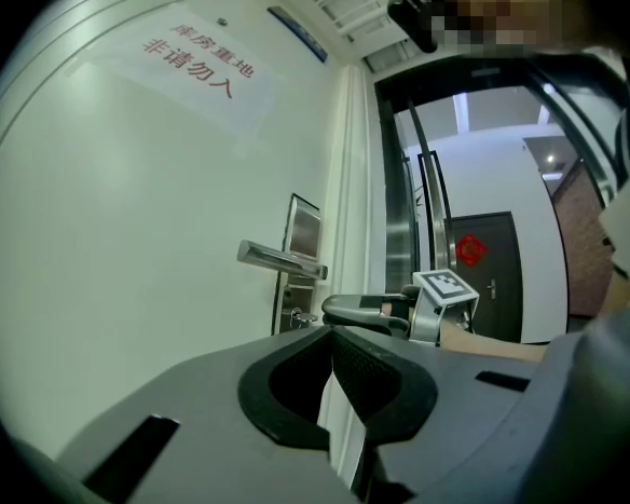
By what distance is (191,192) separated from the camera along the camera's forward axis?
0.531ft

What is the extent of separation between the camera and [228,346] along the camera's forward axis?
0.595ft

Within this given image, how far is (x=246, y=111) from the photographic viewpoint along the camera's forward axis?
0.207m

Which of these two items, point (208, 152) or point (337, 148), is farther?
point (337, 148)

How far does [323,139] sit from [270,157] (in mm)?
187

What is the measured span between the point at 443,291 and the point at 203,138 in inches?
13.93

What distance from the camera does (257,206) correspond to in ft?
0.749

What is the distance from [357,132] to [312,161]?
0.238m

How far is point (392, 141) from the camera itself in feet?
2.448

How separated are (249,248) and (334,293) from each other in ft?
0.641

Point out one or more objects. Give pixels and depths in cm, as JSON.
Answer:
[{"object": "lever", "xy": [282, 258], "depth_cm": 17.9}, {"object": "key", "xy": [296, 317], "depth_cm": 25.3}]

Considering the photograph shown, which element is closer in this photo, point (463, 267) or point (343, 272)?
point (343, 272)

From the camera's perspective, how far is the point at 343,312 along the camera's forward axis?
0.644 feet

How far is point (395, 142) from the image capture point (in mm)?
744

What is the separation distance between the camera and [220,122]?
18.0 centimetres

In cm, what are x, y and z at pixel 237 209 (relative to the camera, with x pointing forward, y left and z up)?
(20.6, 10.4, 5.6)

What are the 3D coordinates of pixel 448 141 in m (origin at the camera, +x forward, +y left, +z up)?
(1.831, -2.129, 1.795)

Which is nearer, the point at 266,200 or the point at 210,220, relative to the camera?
the point at 210,220
